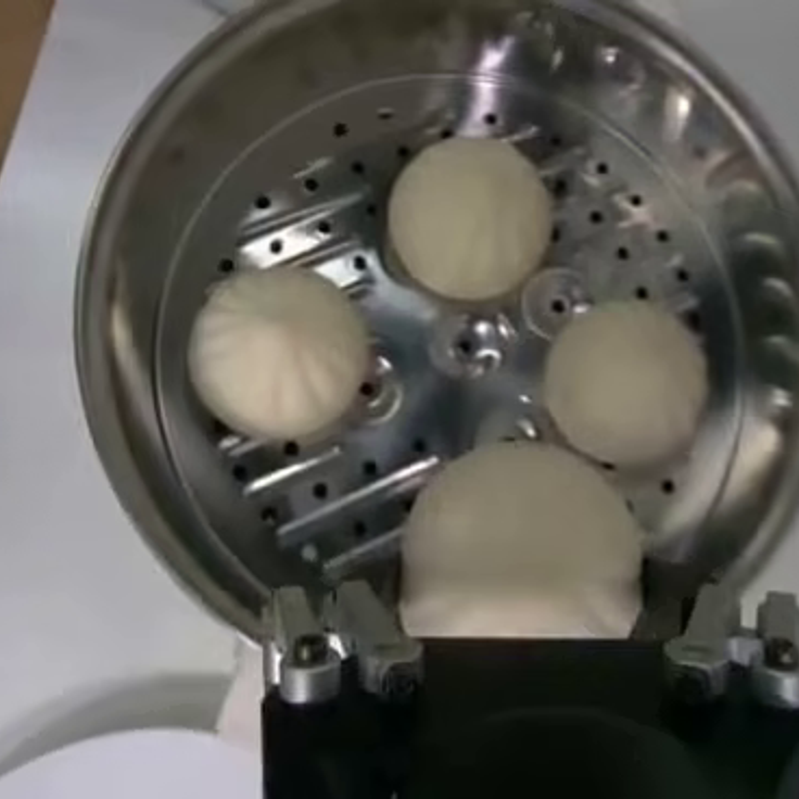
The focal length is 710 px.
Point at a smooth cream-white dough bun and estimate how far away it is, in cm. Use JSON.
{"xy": [467, 203], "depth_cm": 30.9}
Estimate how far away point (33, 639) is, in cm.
42.8
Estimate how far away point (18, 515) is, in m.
0.44
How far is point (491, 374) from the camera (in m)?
0.34
